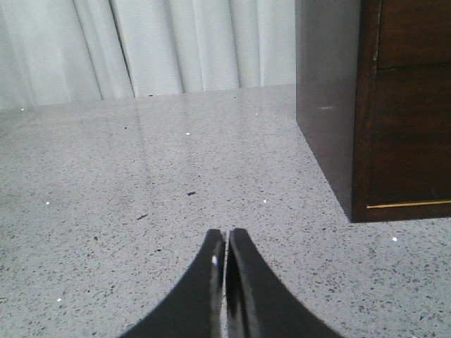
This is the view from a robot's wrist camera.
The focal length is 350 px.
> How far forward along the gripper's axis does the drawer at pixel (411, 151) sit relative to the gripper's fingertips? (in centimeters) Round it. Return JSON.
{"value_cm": 13}
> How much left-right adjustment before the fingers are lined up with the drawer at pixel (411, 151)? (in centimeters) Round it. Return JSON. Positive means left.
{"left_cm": -13}
